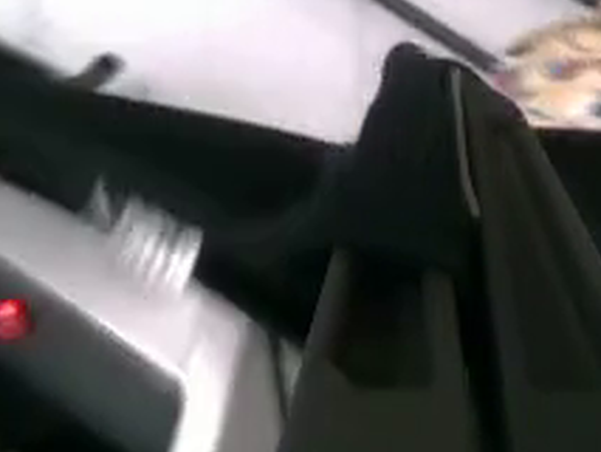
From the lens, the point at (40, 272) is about twenty-five inches away.
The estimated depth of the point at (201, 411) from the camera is twenty-five inches.
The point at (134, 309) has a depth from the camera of twenty-five inches.
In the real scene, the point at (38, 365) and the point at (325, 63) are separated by nineteen inches, point to point.
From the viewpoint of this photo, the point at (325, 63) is thirty-eight inches away.
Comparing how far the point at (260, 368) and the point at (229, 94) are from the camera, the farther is the point at (229, 94).
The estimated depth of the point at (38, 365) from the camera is twenty-five inches.
